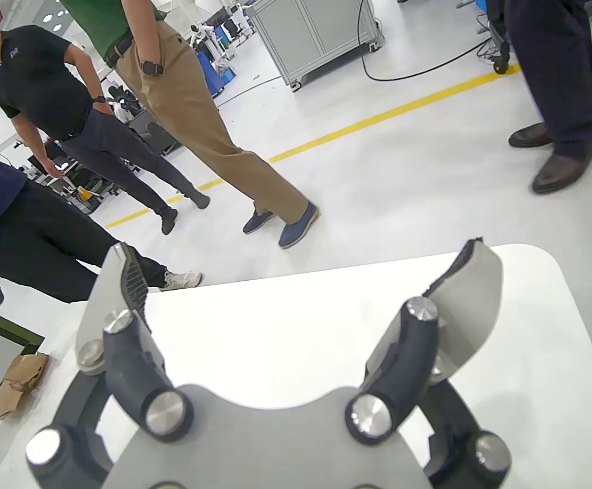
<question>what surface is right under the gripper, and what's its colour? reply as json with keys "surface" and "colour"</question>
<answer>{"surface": "table top", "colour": "white"}</answer>
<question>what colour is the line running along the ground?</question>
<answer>The line is yellow.</answer>
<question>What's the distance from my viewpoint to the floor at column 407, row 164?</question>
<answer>4.2 feet</answer>
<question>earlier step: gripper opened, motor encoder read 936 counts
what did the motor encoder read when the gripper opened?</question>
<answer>936 counts</answer>
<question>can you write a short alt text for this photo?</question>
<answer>An open two-fingered gripper over a table, with several people standing nearby.</answer>
